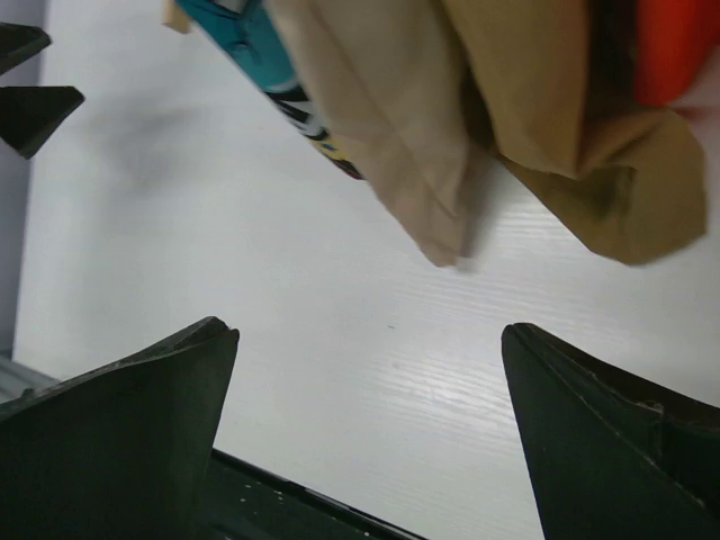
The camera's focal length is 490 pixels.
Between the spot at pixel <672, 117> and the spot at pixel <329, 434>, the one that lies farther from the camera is the spot at pixel <329, 434>.
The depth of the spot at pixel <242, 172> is 44.8 cm.
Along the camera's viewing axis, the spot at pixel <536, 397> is 11.6 cm out.
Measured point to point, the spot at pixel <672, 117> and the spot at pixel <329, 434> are 32.1 cm apart.
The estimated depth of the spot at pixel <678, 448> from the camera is 6.3 cm.
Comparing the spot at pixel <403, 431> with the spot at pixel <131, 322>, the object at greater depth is the spot at pixel <131, 322>.
